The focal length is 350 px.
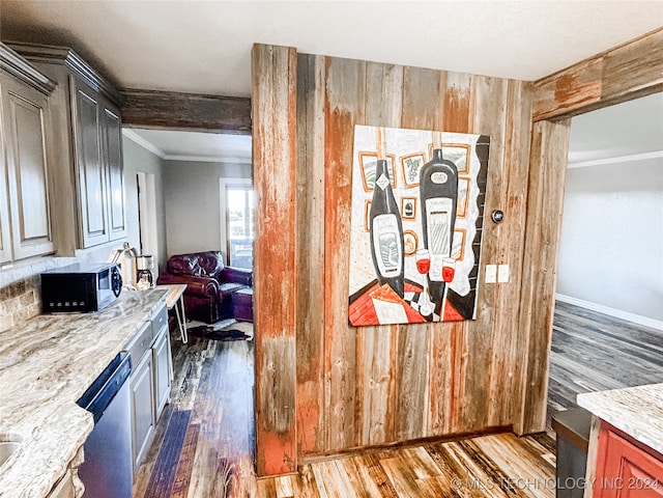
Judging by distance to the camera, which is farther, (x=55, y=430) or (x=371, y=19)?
(x=371, y=19)

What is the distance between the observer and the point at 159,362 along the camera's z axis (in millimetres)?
2402

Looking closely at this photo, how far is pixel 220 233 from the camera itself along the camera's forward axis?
5898mm

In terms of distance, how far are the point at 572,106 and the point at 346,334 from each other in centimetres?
188

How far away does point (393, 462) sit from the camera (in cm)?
220

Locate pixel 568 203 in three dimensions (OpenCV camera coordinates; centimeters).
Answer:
(412, -78, 617)

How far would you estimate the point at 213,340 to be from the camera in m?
4.23

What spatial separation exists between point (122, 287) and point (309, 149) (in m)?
1.86

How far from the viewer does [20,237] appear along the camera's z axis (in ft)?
4.92

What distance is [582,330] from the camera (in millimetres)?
4742

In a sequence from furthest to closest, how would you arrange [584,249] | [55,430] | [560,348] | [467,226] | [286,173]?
[584,249], [560,348], [467,226], [286,173], [55,430]

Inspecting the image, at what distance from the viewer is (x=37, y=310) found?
6.54 ft

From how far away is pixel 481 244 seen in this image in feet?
7.56

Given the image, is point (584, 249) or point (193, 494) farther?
point (584, 249)

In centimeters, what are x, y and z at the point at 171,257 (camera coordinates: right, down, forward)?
(-233, 13, 518)

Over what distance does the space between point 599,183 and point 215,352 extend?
20.2 ft

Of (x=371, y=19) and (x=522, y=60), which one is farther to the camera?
(x=522, y=60)

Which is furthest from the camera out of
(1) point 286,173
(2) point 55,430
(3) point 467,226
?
(3) point 467,226

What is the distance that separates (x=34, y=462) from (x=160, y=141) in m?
4.34

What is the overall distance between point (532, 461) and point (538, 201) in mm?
1632

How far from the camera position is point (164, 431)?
2.46m

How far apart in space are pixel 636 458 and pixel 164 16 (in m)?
2.44

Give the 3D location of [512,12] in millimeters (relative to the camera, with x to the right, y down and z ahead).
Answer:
(773, -1007, 1517)
